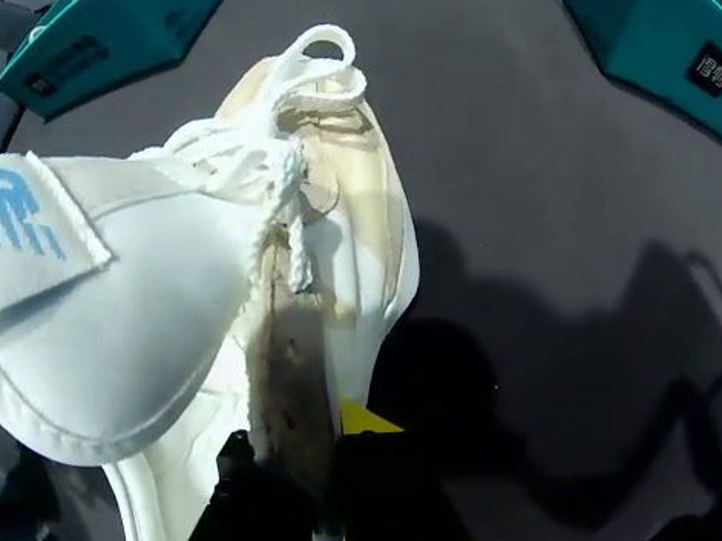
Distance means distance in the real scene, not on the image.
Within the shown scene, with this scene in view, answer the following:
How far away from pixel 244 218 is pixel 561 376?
0.577 ft

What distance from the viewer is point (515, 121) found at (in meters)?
0.186

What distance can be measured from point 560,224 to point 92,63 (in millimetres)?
485

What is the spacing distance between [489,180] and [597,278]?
89 mm

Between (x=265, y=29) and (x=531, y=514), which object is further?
(x=265, y=29)

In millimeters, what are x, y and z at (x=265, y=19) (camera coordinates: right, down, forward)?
(-88, -258, 248)

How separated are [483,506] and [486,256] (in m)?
0.144

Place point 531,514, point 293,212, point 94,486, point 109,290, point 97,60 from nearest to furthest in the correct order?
point 109,290
point 293,212
point 531,514
point 94,486
point 97,60

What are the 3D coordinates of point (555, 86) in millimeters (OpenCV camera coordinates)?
(153, -141, 187)

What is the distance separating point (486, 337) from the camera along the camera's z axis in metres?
0.163

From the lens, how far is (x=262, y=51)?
23.5 centimetres

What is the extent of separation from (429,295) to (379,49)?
0.632ft

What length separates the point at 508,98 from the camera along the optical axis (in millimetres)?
190

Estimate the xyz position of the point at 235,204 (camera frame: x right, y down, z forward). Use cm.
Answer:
(-3.6, -1.9, 8.8)

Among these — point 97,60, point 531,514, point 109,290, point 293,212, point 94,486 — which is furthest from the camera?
point 97,60

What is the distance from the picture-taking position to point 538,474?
14.0 cm

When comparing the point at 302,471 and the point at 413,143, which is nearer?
the point at 302,471

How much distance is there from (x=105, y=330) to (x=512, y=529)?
22.0 cm

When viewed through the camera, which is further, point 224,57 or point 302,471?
point 224,57

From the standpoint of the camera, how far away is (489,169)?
7.15 inches

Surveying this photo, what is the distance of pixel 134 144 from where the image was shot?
9.37 inches

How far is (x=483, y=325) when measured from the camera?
0.164m

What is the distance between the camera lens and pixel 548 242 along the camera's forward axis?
0.549ft
